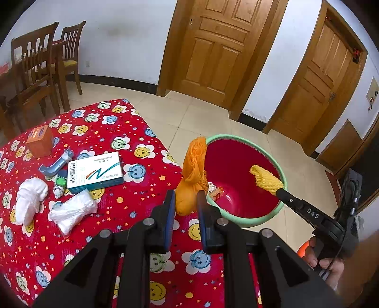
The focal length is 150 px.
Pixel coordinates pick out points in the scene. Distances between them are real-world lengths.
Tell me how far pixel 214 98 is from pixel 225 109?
0.703 feet

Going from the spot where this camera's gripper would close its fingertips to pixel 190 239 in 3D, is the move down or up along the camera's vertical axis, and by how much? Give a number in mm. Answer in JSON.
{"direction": "down", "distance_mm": 74}

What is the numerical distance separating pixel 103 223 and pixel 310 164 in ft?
7.400

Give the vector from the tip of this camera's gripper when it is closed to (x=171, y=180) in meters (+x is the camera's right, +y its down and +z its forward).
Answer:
(-0.026, 0.001, 0.094)

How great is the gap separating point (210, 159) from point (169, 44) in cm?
132.4

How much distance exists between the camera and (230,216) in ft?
0.794

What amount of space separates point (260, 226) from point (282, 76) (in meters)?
1.390

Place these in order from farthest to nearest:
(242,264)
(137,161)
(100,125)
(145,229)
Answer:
1. (100,125)
2. (137,161)
3. (145,229)
4. (242,264)

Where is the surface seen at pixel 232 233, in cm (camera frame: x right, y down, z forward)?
(2.3, 4.0, 6.6)

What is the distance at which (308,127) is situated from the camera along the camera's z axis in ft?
5.055

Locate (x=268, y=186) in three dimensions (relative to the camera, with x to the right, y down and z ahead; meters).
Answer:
(0.143, 0.053, 0.228)

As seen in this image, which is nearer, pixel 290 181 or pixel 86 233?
pixel 86 233

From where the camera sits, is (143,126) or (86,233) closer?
(86,233)

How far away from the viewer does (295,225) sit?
828mm

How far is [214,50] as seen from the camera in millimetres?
1259

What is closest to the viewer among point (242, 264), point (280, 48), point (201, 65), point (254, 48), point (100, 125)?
point (242, 264)

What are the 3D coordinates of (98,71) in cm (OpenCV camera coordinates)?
(-116.0, -111.8, 139.6)

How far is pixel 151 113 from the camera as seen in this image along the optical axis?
130.7 centimetres

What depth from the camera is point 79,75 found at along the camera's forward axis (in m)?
1.427

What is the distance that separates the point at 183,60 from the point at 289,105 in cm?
140.0

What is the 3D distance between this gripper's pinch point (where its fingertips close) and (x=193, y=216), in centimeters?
8.0

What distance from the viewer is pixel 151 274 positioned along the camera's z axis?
0.415ft

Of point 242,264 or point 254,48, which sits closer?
point 242,264

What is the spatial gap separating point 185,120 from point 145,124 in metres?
1.075

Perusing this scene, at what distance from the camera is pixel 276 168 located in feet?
1.126

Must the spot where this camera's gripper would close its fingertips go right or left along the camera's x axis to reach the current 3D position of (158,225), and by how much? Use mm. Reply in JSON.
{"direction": "left", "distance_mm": 17}

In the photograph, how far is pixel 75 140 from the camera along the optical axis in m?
0.226
